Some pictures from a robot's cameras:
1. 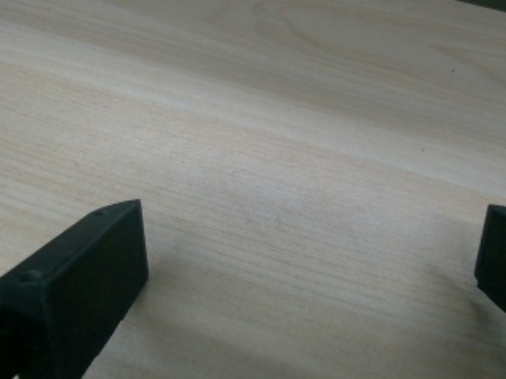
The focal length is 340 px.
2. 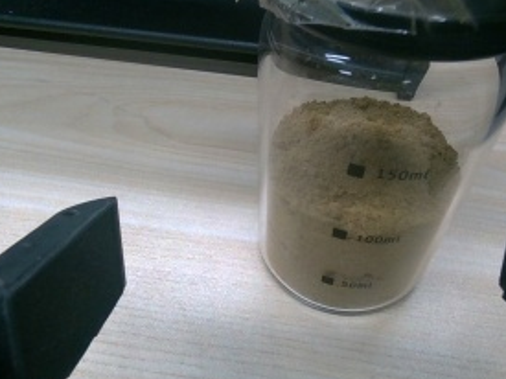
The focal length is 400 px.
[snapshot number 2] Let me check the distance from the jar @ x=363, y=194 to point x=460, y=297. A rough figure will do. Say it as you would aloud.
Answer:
eight centimetres
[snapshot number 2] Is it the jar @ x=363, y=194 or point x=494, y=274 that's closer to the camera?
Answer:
the jar @ x=363, y=194
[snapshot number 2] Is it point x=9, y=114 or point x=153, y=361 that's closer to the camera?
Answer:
point x=153, y=361
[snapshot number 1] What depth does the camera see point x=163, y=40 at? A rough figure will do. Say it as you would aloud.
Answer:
twenty-two centimetres
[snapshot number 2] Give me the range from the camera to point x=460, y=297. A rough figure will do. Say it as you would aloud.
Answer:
fifteen centimetres
